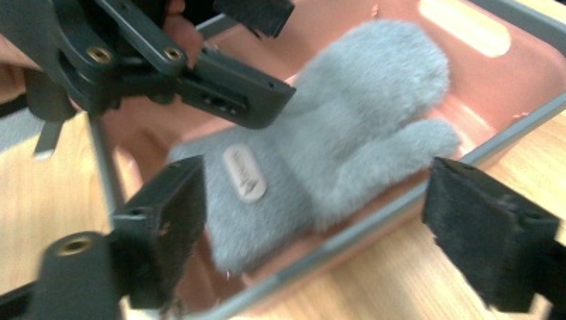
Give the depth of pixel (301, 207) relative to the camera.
Approximately 17.5 centimeters
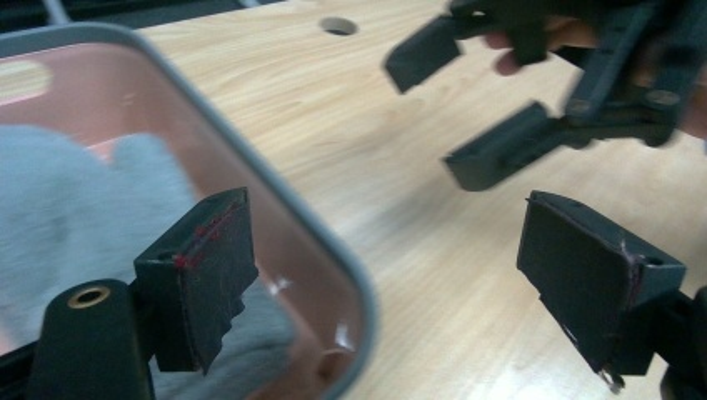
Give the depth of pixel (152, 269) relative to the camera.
Approximately 6.3 centimeters
